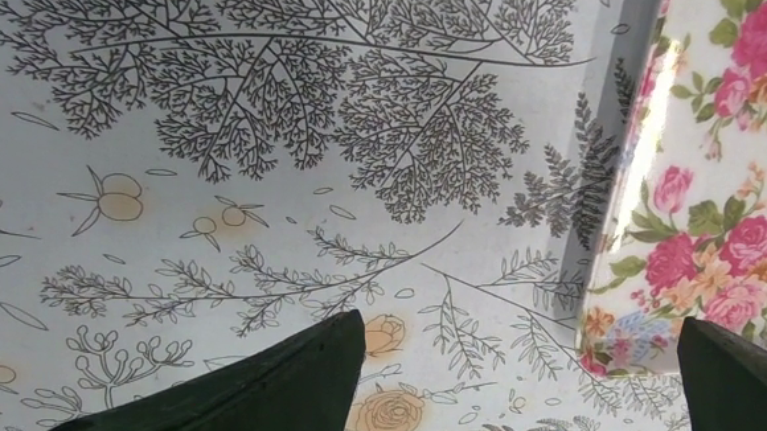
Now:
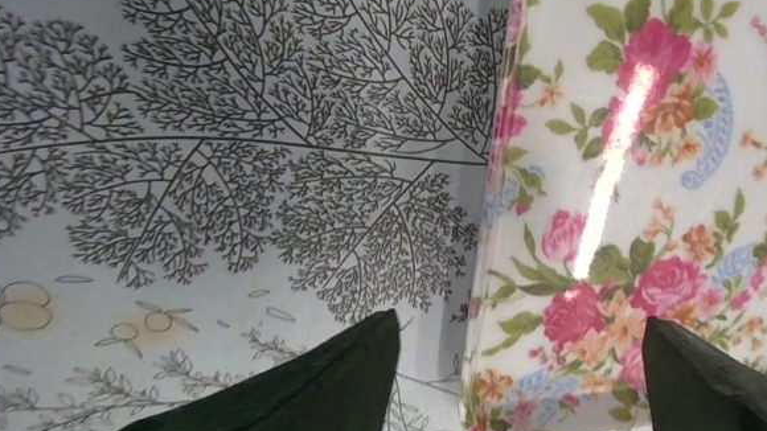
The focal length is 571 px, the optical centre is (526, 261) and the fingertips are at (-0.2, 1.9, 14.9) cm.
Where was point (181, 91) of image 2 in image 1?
out of view
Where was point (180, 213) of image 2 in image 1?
[253, 109]
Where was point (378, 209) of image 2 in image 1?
[431, 109]
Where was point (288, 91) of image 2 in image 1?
out of view
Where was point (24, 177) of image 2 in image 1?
[119, 72]
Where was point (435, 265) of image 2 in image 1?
[484, 166]
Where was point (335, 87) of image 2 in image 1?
out of view
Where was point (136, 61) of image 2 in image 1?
out of view
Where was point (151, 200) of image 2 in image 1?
[227, 96]
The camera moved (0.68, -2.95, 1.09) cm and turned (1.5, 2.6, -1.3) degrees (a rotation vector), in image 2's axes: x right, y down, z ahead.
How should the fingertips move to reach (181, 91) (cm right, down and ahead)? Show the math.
Match in image 1: out of view, so can't triangulate
Depth by eye ≈ 14.1 cm
Right of the camera = (x - centre x) × depth / focal length = (181 - 526) × 14.1 / 571 = -8.5 cm
Down from the camera = (y - centre y) × depth / focal length = (91 - 261) × 14.1 / 571 = -4.2 cm
From the fingertips = (right, down, depth) - fingertips = (-8.5, -4.2, 14.1) - (-0.2, 1.9, 14.9) = (-8.3, -6.1, -0.8) cm
If I closed now, would that point be between the fingertips? no
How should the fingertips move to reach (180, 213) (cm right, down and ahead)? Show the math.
Match in image 1: (253, 109)
Lens distortion: small
Without the rotation = (253, 109) rotated by (-1.5, -2.6, 1.3) degrees = (226, 115)
Disparity in y = 115 - 213 = -98 px
Pixels from centre = 115 - 261 = -146 px
Depth = (focal length × move down - pixels from centre × move ahead) / disparity = (571 × (-2.95) - (-146) × 1.09) / (-98) = (-1684.45 - (-159.14)) / (-98) = -1525.31 / (-98) = 15.6 cm
Right of the camera = (x - centre x) × depth / focal length = (180 - 526) × 15.6 / 571 = -9.5 cm
Down from the camera = (y - centre y) × depth / focal length = (213 - 261) × 15.6 / 571 = -1.3 cm
From the fingertips = (right, down, depth) - fingertips = (-9.5, -1.3, 15.6) - (-0.2, 1.9, 14.9) = (-9.3, -3.2, 0.7) cm
If I closed now, would that point be between the fingertips? no
